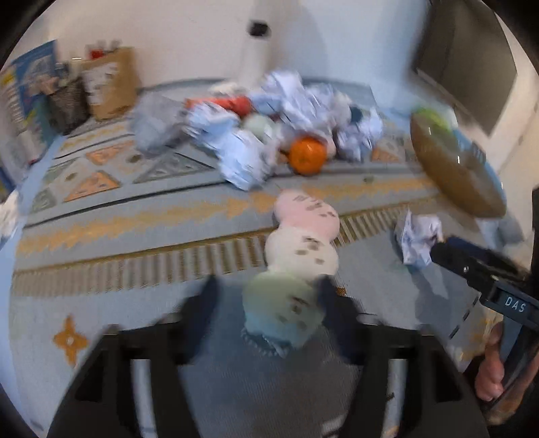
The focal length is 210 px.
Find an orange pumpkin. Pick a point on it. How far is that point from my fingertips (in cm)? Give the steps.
Where the fingertips would meet: at (267, 279), depth ≈ 13.1 cm
Orange pumpkin: at (307, 154), depth ≈ 18.8 cm
Ahead = object depth - fingertip depth = 18.8 - 13.1 = 5.7 cm
Right of the fingertips ≈ 3.8 cm
Down from the fingertips ≈ -10.2 cm
Total distance = √(ahead² + right² + down²) = √(5.7² + 3.8² + (-10.2)²) = 12.3 cm
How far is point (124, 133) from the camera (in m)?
0.22
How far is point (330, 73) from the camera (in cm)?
37.7
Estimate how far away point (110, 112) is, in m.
0.23
